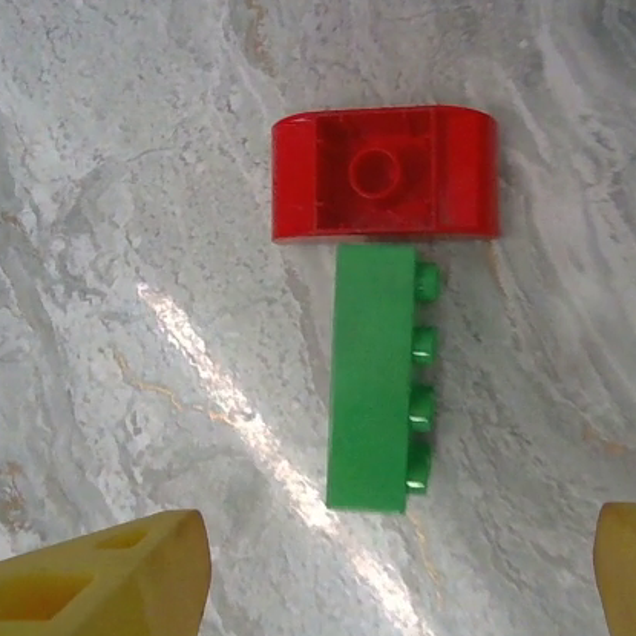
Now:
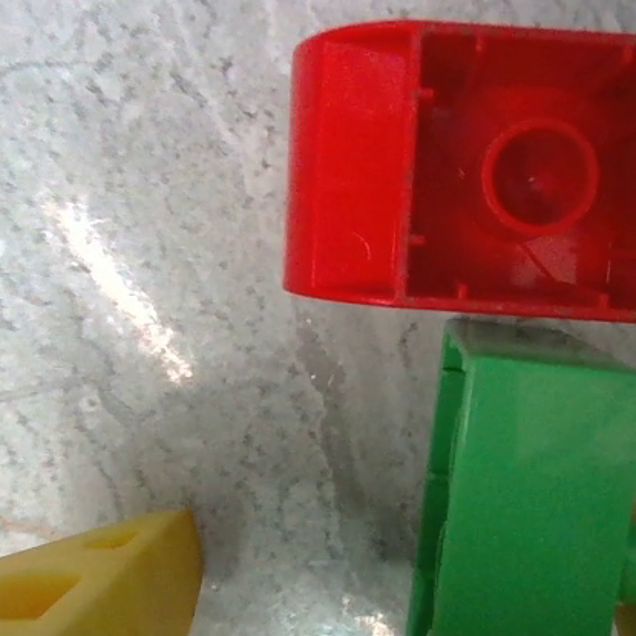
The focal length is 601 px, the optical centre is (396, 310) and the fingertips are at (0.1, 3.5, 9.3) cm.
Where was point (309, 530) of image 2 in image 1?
[296, 378]
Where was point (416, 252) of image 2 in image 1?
[320, 209]
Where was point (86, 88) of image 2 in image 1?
[178, 158]
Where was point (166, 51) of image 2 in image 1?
[215, 137]
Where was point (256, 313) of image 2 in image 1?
[264, 262]
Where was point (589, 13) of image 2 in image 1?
[418, 95]
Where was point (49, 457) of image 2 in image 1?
[162, 348]
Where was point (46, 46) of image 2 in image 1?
[160, 141]
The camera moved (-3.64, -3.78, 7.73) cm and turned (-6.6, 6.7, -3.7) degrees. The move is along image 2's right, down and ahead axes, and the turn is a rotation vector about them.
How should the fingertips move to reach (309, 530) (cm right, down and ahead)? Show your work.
In image 1: (296, 378)
Lens distortion: small
With the camera's turn undone = (296, 378) rotated by (6.6, -6.7, 3.7) degrees = (221, 300)
Shift in y = 300 - 530 = -230 px
Pixels from centre = 300 - 310 = -10 px
Depth = (focal length * move down - pixels from centre * move ahead) / shift = (601 * (-3.78) - (-10) * 7.73) / (-230) = (-2271.78 - (-77.3)) / (-230) = -2194.48 / (-230) = 9.5 cm
Right of the camera = (x - centre x) * depth / focal length = (309 - 396) * 9.5 / 601 = -1.4 cm
Down from the camera = (y - centre y) * depth / focal length = (530 - 310) * 9.5 / 601 = 3.5 cm
Offset = (right, down, depth) - fingertips = (-1.4, 3.5, 9.5) - (0.1, 3.5, 9.3) = (-1.5, 0.0, 0.2) cm
Between the fingers? yes
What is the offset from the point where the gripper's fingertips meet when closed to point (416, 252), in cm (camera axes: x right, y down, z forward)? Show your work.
In image 1: (320, 209)
Lens distortion: small
With the camera's turn undone = (320, 209) rotated by (6.6, -6.7, 3.7) degrees = (253, 126)
Shift in x = 253 - 416 = -163 px
Pixels from centre = 253 - 396 = -143 px
Depth = (focal length * move right - pixels from centre * move ahead) / shift = (601 * (-3.64) - (-143) * 7.73) / (-163) = (-2187.64 - (-1105.39)) / (-163) = -1082.25 / (-163) = 6.6 cm
Right of the camera = (x - centre x) * depth / focal length = (416 - 396) * 6.6 / 601 = 0.2 cm
Down from the camera = (y - centre y) * depth / focal length = (252 - 310) * 6.6 / 601 = -0.6 cm
Offset = (right, down, depth) - fingertips = (0.2, -0.6, 6.6) - (0.1, 3.5, 9.3) = (0.1, -4.1, -2.7) cm
Between the fingers? no
